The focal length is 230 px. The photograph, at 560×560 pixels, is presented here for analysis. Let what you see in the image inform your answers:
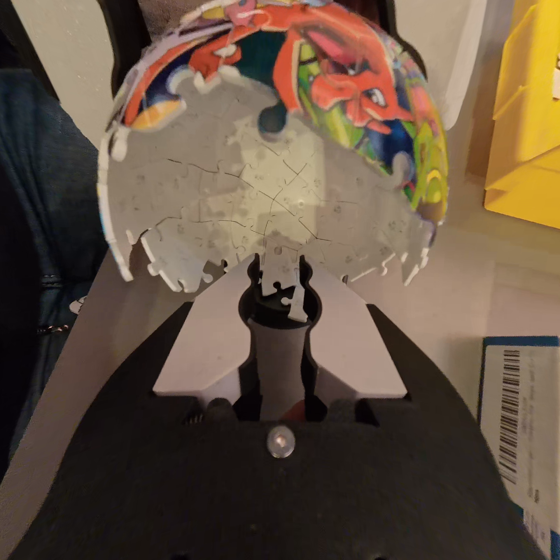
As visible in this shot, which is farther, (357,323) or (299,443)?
(357,323)

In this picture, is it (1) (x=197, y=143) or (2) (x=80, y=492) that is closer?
(2) (x=80, y=492)

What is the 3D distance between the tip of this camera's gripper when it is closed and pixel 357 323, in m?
0.079

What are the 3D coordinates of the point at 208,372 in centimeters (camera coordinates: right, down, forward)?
(-2.1, 2.7, 6.8)

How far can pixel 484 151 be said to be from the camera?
196mm

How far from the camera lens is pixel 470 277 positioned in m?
0.171

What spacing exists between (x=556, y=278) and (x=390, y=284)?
0.387 feet

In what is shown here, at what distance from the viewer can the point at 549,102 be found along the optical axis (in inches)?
5.65

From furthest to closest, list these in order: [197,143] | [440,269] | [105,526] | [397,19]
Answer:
[440,269] > [197,143] > [397,19] > [105,526]

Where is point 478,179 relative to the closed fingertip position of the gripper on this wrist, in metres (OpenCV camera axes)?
(0.159, -0.066, 0.037)

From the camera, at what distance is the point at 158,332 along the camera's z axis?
8.0cm

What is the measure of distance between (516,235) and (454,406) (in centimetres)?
19.0

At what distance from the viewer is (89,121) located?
89mm

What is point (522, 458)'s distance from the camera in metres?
0.117

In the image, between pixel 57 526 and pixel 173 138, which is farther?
pixel 173 138

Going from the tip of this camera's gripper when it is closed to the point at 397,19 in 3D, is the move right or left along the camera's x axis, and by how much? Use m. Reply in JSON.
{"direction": "right", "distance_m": 0.032}

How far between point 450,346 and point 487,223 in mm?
100

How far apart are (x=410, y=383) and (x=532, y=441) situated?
0.367ft

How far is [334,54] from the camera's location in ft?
0.153

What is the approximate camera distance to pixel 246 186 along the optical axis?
134 millimetres

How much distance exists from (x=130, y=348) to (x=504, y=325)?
0.853ft

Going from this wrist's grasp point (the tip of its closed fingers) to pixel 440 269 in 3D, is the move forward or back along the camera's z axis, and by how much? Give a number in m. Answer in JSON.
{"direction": "forward", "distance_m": 0.020}

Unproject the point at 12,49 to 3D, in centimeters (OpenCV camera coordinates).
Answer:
(-83.8, -72.3, 73.7)

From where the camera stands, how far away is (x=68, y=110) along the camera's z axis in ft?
0.283

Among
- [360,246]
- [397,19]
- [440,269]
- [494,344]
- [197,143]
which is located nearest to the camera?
[397,19]

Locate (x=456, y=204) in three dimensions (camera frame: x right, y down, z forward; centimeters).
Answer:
(13.9, -6.0, 18.5)

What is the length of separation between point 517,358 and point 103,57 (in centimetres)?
22.9
